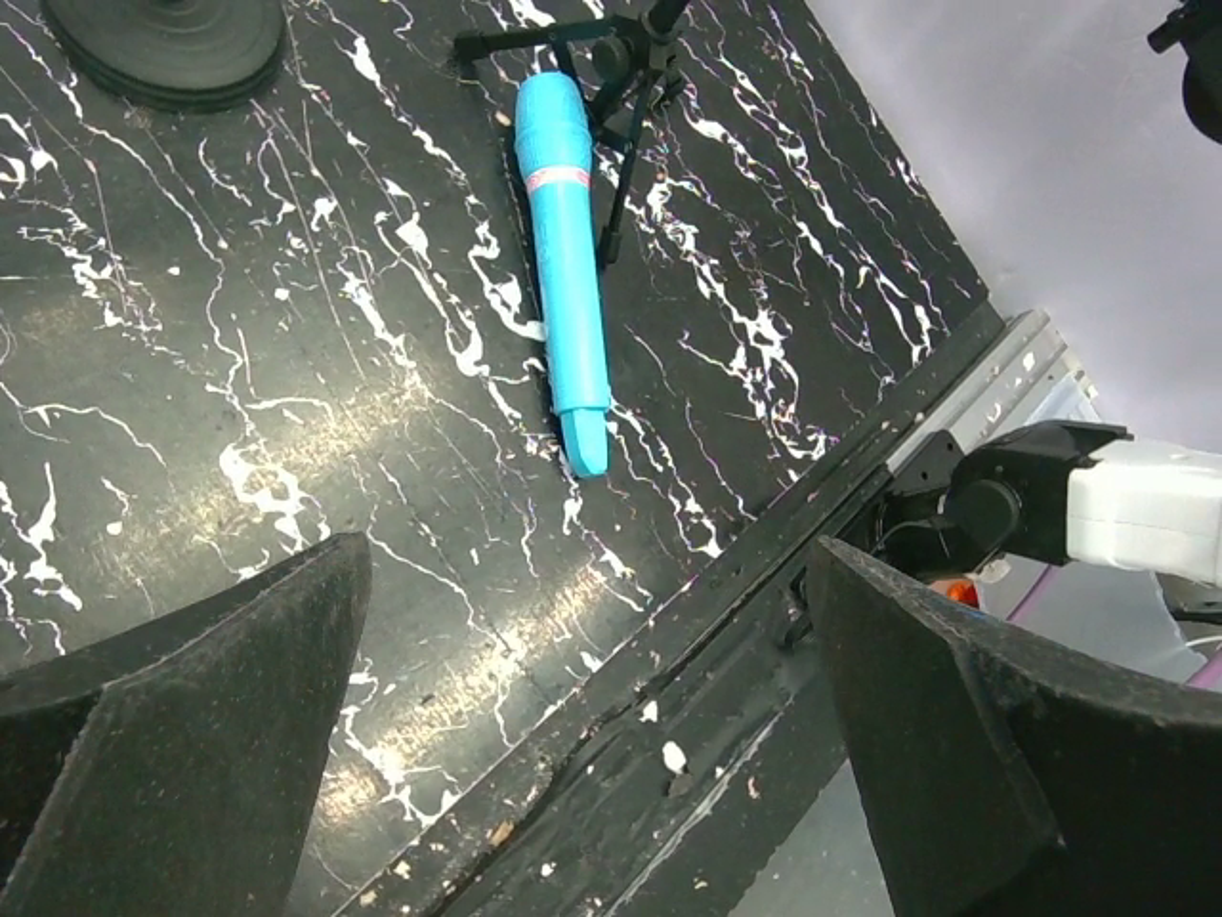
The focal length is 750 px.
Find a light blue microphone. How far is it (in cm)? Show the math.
Pixel: (554, 144)
Edge pixels: (549, 72), (577, 475)
Size in pixels = √((577 − 549)² + (475 − 72)²) = 404 px
Real size ≈ 23.3 cm
Depth = focal length × real size / size in pixels = 750 × 23.3 / 404 = 43.3 cm
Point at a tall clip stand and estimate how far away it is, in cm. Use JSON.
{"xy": [634, 56], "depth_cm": 40.4}
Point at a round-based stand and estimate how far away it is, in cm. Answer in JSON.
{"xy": [180, 56], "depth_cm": 36.7}
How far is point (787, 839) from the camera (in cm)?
43.8
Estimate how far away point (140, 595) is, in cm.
32.4
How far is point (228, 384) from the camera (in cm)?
35.8
